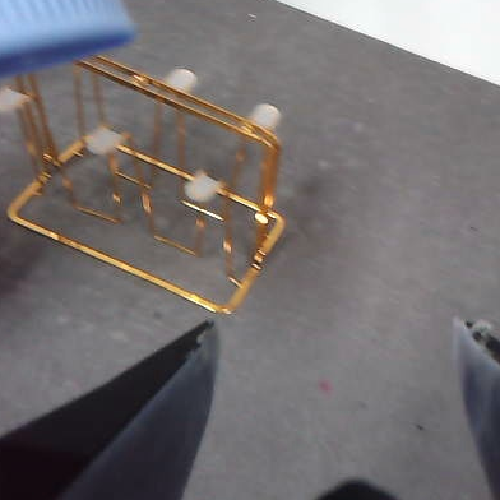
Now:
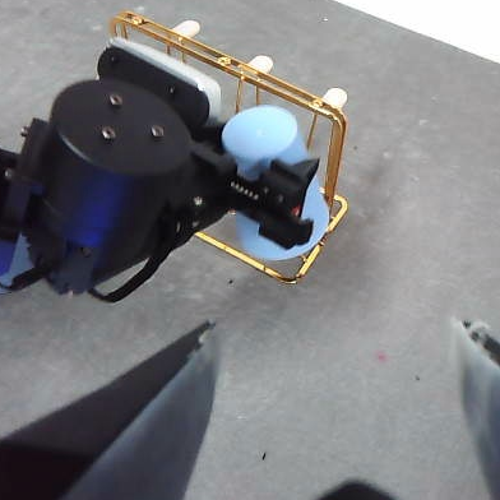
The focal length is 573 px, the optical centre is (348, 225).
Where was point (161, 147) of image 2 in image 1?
moved
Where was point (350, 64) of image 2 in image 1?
[280, 65]
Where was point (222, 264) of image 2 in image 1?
[147, 296]
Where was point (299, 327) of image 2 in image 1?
[235, 360]
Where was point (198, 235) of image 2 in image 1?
[119, 265]
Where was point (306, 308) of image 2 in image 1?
[243, 338]
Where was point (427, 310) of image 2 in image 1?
[370, 331]
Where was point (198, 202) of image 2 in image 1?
moved
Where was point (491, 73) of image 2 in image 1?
[426, 72]
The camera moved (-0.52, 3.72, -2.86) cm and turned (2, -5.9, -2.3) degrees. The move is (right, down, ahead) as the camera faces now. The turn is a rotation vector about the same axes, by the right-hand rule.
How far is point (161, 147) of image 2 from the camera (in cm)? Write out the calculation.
Same point in image 1: it moved, so can't triangulate
Depth ≈ 29.0 cm
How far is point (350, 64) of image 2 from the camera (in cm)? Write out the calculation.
Same point in image 1: (280, 65)
Lens distortion: small
Corrected for the turn = (280, 65) rotated by (-2, 5.9, 2.3) degrees = (346, 86)
Parallax in y = 86 - 64 = 22 px
Pixels from centre = 86 - 225 = -139 px
Depth = (focal length · move down - pixels from centre · move ahead) / parallax = (573 · 3.72 - (-139) · (-2.86)) / 22 = (2131.56 - 397.54) / 22 = 1734.02 / 22 = 78.8 cm
